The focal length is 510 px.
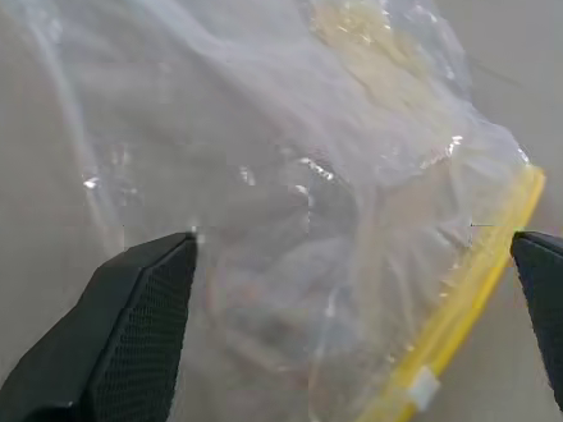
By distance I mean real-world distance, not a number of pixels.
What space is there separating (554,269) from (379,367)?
0.057m

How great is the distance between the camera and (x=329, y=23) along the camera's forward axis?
0.694 ft

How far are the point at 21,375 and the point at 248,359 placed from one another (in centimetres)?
5.9

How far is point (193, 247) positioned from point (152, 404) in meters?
0.033

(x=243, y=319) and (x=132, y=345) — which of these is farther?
(x=243, y=319)

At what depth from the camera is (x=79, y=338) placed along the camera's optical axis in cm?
6.5

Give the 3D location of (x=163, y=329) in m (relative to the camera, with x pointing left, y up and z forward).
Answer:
(0.019, -0.019, 0.082)

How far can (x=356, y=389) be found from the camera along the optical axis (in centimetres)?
12.2

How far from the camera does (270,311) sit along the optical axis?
122 millimetres

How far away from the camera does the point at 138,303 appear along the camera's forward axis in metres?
0.072

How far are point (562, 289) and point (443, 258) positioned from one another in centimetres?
7.7

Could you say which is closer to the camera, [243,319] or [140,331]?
[140,331]

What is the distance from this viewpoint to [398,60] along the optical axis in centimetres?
22.6

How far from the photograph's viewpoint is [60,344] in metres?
0.064

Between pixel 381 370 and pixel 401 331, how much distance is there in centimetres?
1.4

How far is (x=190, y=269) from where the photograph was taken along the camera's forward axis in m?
0.099

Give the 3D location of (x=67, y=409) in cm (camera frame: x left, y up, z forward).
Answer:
(2.3, -2.2, 5.6)

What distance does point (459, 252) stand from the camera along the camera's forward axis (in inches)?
6.38

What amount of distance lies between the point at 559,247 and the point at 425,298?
0.066 m

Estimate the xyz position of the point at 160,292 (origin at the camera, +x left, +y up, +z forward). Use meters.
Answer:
(0.019, -0.013, 0.081)
